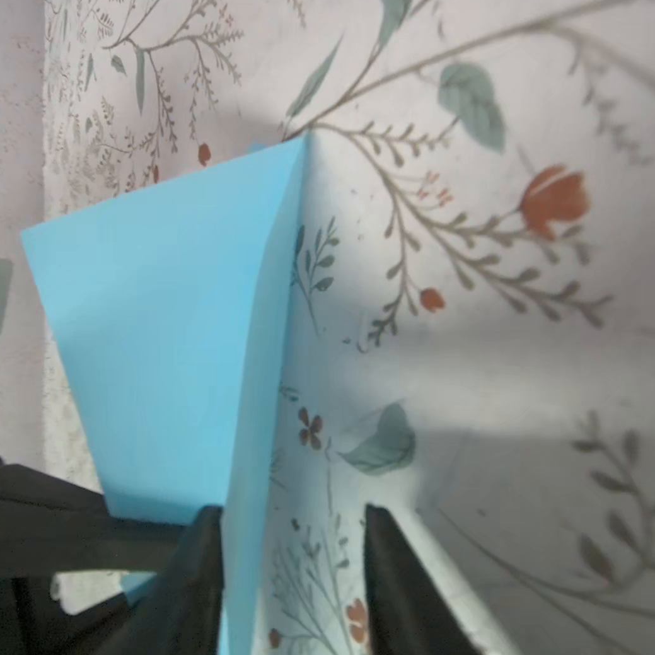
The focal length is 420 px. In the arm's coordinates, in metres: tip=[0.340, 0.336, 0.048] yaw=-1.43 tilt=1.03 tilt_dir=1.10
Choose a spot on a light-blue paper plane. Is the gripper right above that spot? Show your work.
Light-blue paper plane: at (195, 343)
Going straight down, the gripper lands at: (375, 498)
Error right in the image: about -0.039 m
Error up in the image: about 0.037 m
Image right, in the arm's axes = (cos(yaw), sin(yaw)) = (cos(-1.43), sin(-1.43)) = (0.140, -0.990)
Image up, in the arm's axes = (-sin(yaw), cos(yaw)) = (0.990, 0.140)
Move = error right * image right + error up * image up = -0.039 * (0.140, -0.990) + 0.037 * (0.990, 0.140) = (0.031, 0.044) m
Target = tip + move = (0.340, 0.336) + (0.031, 0.044) = (0.371, 0.380) m
Length of the move = sqrt(0.031^2 + 0.044^2) = 0.054 m
Lined up (within 0.02 m)? 0.054 >= 0.02, so no
